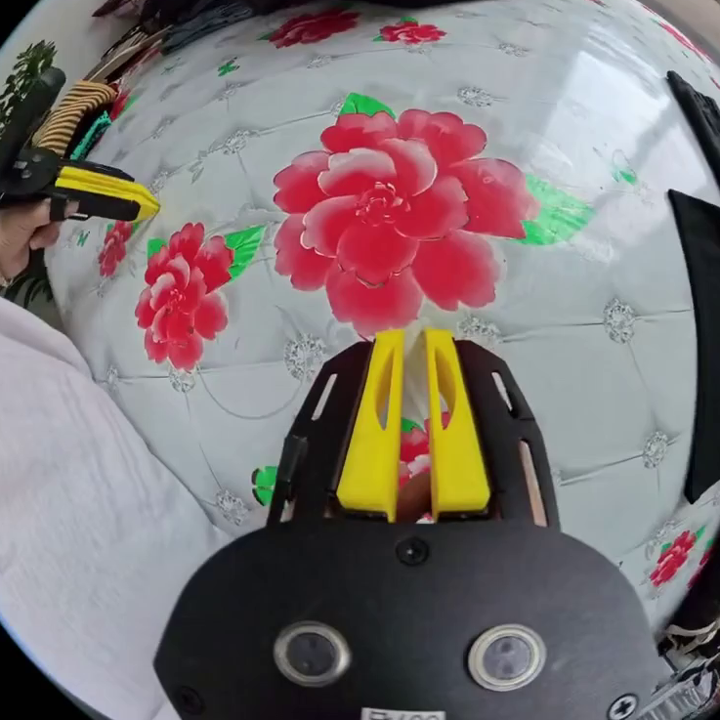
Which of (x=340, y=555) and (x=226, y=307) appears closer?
(x=340, y=555)

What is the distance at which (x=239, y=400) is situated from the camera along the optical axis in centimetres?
22.1

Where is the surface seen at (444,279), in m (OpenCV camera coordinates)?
(0.061, -0.058, 0.186)

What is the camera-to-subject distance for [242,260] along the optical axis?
0.724 feet

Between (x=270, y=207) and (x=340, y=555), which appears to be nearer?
(x=340, y=555)

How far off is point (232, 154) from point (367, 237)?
0.634 ft

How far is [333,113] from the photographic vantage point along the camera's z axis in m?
0.208

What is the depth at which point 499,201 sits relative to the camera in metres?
0.177

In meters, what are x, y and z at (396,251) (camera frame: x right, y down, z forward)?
(0.025, -0.081, 0.194)

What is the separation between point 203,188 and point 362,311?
0.746 feet

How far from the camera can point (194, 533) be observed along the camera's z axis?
0.768 ft

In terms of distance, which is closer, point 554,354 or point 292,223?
point 554,354

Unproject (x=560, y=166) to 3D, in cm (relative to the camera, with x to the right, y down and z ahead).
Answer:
(17.4, -17.4, 16.3)

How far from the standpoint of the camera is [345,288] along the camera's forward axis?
0.201m

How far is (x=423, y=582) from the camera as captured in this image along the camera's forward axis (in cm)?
4.1

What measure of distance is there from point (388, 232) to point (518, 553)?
206mm

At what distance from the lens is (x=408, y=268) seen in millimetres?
192

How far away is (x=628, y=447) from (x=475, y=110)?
1.128 ft

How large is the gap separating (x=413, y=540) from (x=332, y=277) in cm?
18.5

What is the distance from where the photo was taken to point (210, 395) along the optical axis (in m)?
0.228

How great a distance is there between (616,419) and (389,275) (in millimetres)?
221
